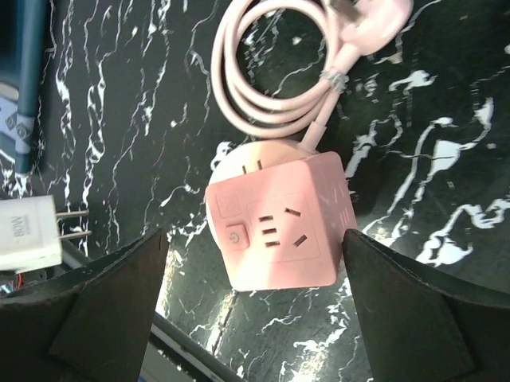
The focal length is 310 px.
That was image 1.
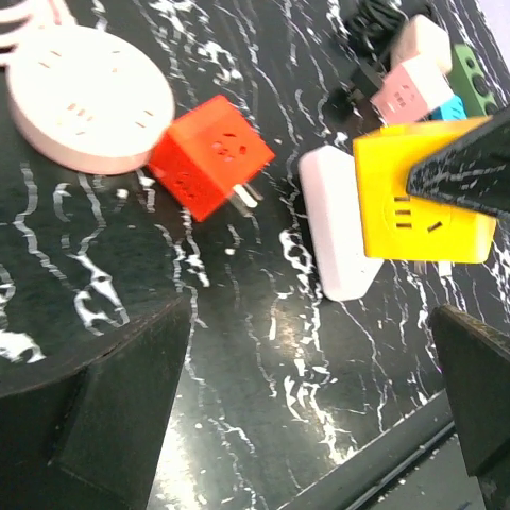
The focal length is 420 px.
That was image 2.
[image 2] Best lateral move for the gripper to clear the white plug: left.
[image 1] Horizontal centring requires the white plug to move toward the right.
